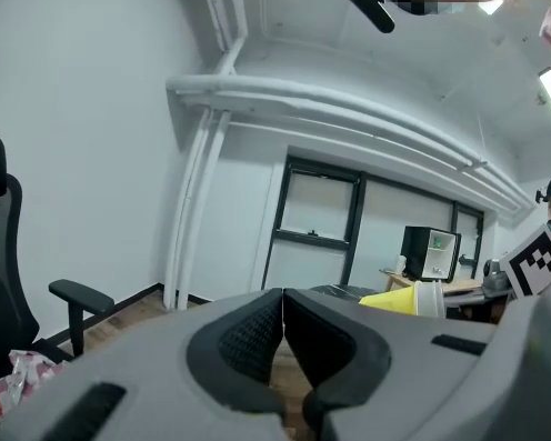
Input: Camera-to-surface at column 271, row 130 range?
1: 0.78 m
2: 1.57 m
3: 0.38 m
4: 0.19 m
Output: 2
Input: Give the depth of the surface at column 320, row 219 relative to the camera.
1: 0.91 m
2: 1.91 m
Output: 2
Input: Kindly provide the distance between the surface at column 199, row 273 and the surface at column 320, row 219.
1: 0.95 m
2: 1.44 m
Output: 2
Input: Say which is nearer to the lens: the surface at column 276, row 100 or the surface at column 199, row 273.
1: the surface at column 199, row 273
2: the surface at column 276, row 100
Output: 2
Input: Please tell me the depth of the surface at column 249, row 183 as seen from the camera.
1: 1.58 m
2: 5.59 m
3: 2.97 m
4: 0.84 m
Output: 1
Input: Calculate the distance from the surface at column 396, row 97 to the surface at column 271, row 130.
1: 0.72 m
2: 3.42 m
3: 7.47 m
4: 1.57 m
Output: 4
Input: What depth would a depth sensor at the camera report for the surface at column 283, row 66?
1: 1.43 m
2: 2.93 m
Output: 1
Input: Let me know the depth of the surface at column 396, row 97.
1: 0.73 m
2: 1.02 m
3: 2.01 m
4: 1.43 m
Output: 4
